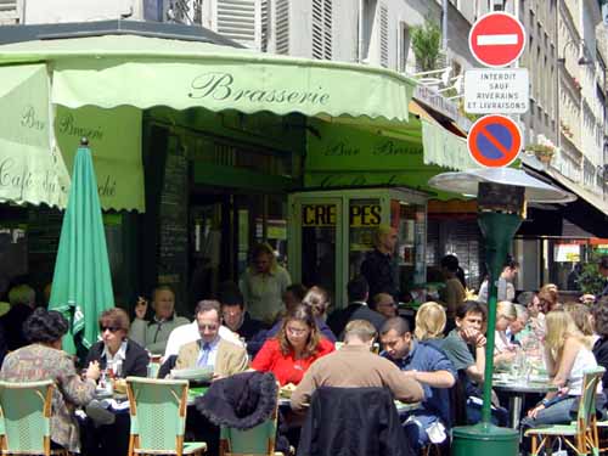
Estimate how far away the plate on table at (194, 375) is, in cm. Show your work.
Opposite edges: (170, 375), (213, 375)
True span ≈ 31.5 cm
Span in pixels = 213 − 170 = 43 px
Focal length ≈ 1530 px
Depth = focal length × true span / span in pixels = 1530 × 31.5 / 43 = 1120.8 cm
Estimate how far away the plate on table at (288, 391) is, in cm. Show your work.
Opposite edges: (279, 387), (296, 387)
True span ≈ 12.4 cm
Span in pixels = 296 − 279 = 17 px
Depth = focal length × true span / span in pixels = 1530 × 12.4 / 17 = 1116.0 cm
